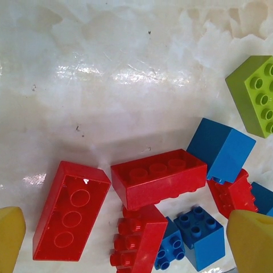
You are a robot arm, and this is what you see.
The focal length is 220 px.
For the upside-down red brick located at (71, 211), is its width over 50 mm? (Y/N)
N
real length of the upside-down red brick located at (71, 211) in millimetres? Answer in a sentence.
Taking its longest dimension, the upside-down red brick located at (71, 211) measures about 67 mm.
